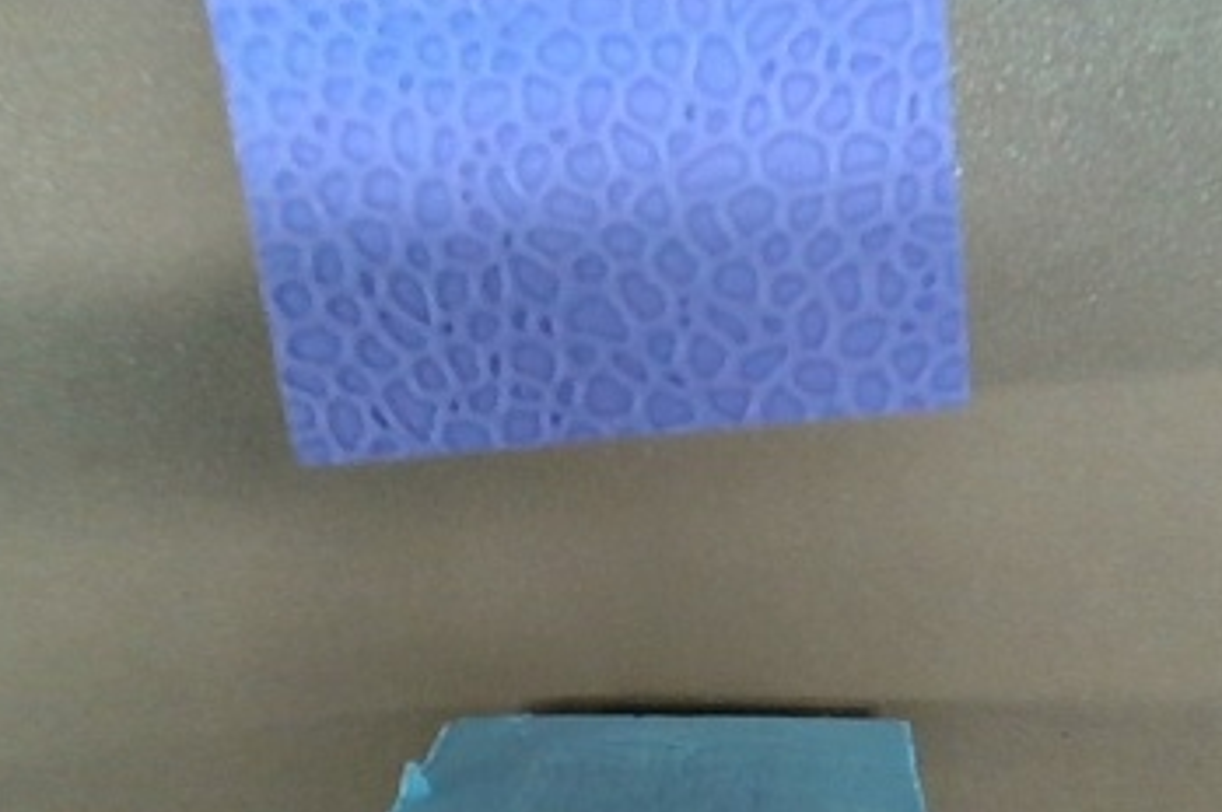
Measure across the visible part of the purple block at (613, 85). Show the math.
True span ~ 5.3 cm
Edges: (230, 109), (946, 65)
Apparent span = sqrt((946 - 230)**2 + (109 - 65)**2) = 717 px
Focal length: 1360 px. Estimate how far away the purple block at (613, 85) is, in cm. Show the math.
Distance from the camera = focal length * true span / apparent span = 1360 * 5.3 / 717 = 10.1 cm
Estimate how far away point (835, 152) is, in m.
0.100
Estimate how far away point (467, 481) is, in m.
0.169
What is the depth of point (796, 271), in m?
0.103
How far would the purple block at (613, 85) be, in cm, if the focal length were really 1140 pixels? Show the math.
Distance from the camera = focal length * true span / apparent span = 1140 * 5.3 / 717 = 8.4 cm
